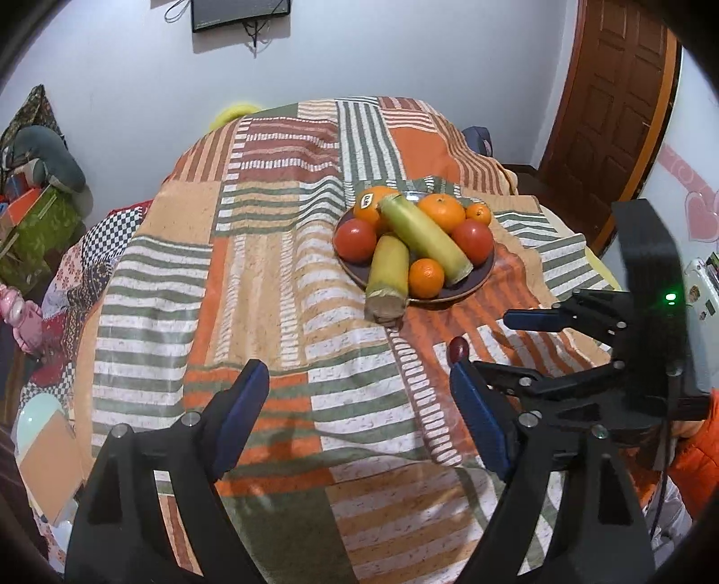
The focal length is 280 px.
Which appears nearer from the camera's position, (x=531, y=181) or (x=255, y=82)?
(x=255, y=82)

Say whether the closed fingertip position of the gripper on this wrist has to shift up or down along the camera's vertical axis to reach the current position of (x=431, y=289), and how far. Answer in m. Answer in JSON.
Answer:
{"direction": "up", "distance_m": 0.035}

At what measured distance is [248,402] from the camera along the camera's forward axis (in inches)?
3.56

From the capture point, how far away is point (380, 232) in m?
0.303

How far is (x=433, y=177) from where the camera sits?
42.0 cm

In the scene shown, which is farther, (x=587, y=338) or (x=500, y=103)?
(x=500, y=103)

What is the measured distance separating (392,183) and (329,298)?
10.18 inches

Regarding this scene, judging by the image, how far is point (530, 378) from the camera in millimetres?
134

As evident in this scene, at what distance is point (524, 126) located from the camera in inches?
58.77

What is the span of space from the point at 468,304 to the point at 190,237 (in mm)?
342

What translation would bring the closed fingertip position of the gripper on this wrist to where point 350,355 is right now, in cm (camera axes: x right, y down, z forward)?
(-0.8, 2.0, 9.6)

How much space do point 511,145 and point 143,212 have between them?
2169 mm

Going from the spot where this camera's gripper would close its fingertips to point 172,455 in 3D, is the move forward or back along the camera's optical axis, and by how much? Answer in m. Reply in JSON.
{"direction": "back", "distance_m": 0.078}

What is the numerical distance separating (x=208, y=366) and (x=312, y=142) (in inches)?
15.54

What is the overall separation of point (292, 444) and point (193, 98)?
4.274ft

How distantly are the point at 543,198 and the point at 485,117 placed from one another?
30.04 inches

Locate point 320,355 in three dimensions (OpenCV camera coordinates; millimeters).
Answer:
(-34, 57, 233)

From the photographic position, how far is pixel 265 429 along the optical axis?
0.171 meters

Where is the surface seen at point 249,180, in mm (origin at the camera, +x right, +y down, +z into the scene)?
(-166, -163, 368)

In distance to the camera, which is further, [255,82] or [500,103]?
[500,103]

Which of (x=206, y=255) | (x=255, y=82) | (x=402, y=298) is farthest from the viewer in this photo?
(x=255, y=82)

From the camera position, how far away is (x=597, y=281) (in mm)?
288

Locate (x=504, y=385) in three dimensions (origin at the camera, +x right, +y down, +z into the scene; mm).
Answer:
(89, 59, 146)

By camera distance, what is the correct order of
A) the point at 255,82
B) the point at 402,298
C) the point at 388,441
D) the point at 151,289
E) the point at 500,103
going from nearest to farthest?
1. the point at 388,441
2. the point at 402,298
3. the point at 151,289
4. the point at 255,82
5. the point at 500,103

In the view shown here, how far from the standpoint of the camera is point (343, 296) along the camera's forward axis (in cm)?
25.6

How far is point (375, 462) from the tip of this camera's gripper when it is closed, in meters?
0.077

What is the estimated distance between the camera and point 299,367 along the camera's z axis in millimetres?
228
